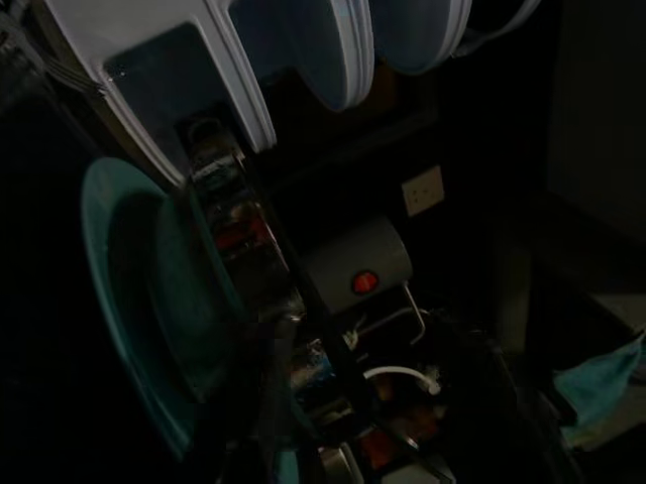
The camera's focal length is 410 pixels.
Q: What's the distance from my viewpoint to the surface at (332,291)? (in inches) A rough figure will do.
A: 27 in from the camera.
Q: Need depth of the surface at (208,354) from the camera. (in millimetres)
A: About 154 mm from the camera.
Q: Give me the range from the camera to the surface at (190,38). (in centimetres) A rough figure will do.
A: Around 33 cm.
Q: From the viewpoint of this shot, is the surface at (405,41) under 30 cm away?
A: no
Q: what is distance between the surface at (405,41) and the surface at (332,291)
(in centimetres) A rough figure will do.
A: Around 40 cm.
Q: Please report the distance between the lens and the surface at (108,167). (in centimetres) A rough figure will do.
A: About 17 cm.
